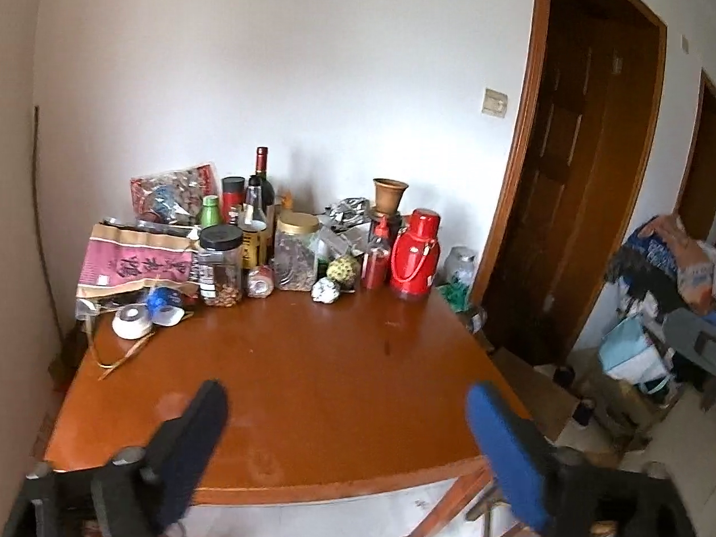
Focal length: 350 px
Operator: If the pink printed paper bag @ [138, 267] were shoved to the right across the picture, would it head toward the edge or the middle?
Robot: The middle.
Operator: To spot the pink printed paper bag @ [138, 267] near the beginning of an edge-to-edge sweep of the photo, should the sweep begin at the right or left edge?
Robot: Left.
